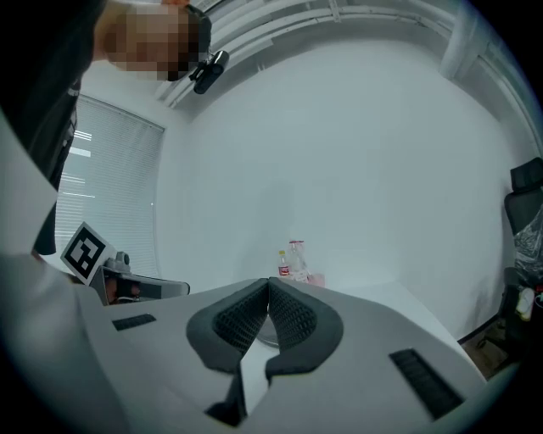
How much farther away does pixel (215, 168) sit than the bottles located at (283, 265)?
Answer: ~31.6 centimeters
